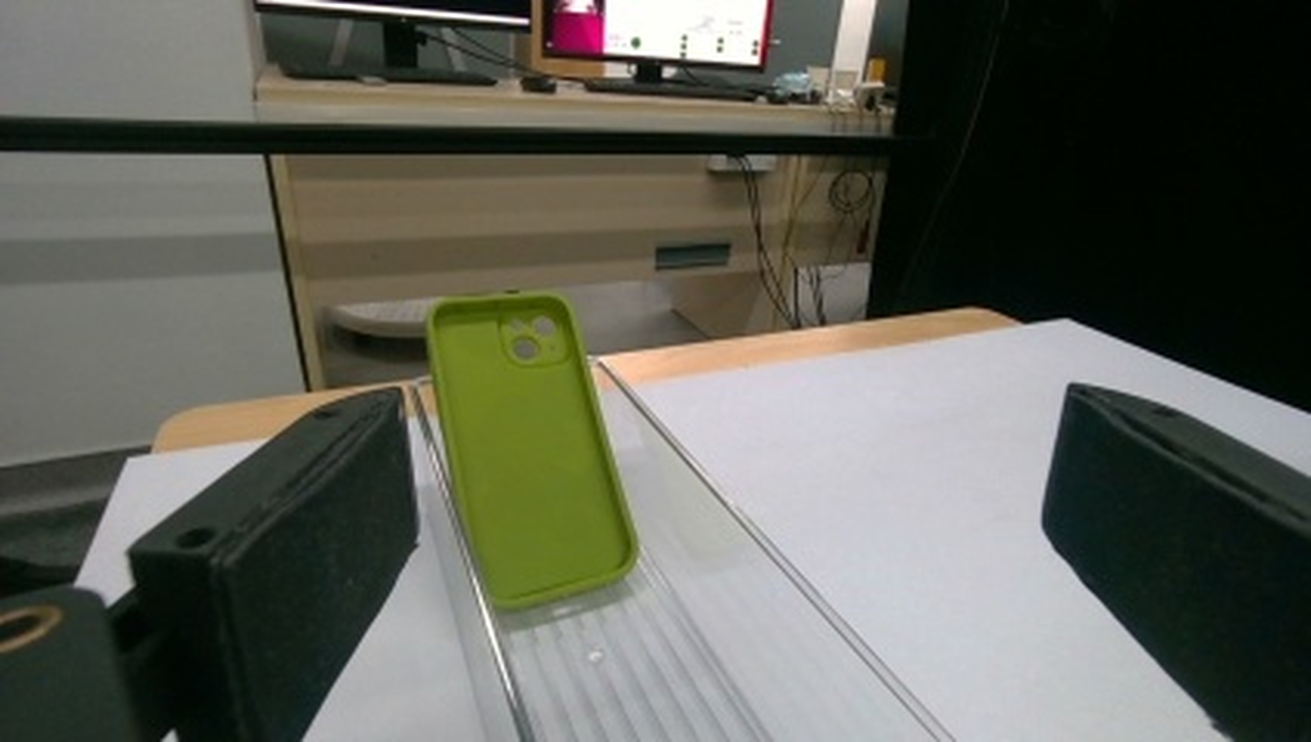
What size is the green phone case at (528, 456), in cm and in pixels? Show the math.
Physical size ≈ 15.0 cm
Opposite edges: (485, 299), (565, 591)
Apparent size = sqrt((565 - 485)^2 + (591 - 299)^2) = 303 px
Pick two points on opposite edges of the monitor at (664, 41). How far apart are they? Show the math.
Physical size ≈ 60.8 cm
Opposite edges: (542, 41), (768, 41)
Apparent size = 768 - 542 = 226 px
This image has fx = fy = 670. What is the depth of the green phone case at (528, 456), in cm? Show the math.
Depth = focal length * physical size / apparent size = 670 * 15.0 / 303 = 33.2 cm
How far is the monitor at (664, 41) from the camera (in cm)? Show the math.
Depth = focal length * physical size / apparent size = 670 * 60.8 / 226 = 180.2 cm
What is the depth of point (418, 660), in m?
0.270
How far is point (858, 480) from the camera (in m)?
0.403
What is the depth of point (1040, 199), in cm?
136.6
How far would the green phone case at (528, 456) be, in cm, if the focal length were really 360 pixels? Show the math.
Depth = focal length * physical size / apparent size = 360 * 15.0 / 303 = 17.8 cm
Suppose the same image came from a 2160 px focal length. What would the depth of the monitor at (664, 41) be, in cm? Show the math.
Depth = focal length * physical size / apparent size = 2160 * 60.8 / 226 = 581.1 cm
